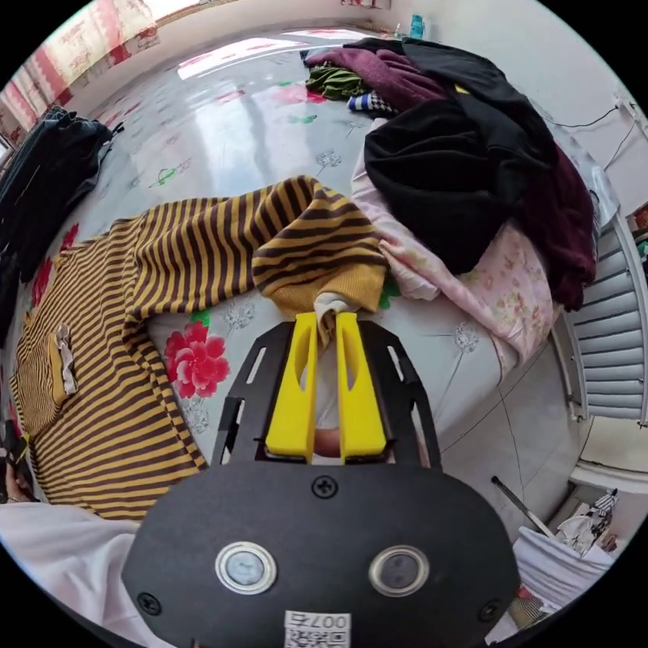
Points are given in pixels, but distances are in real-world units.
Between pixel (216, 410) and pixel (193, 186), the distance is 12.2 inches.
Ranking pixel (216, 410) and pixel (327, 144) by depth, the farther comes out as pixel (327, 144).
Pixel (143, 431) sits 7.2 inches from the camera.
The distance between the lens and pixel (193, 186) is 9.7 inches.
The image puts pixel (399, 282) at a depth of 8.6 inches.
